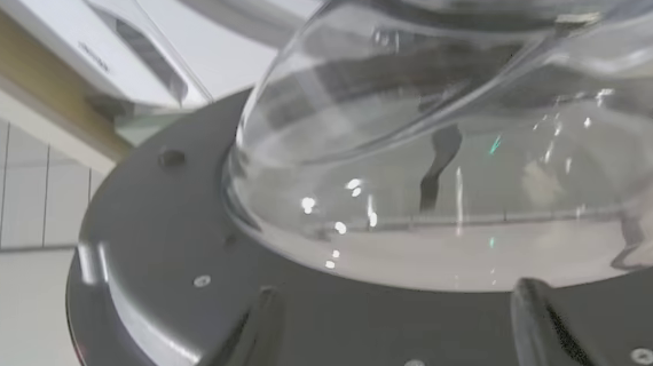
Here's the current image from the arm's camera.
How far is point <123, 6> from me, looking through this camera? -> 39.4cm
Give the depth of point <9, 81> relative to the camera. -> 46.6cm
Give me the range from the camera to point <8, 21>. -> 44.8cm
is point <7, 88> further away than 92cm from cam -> no
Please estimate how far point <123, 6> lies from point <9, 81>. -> 13.6cm
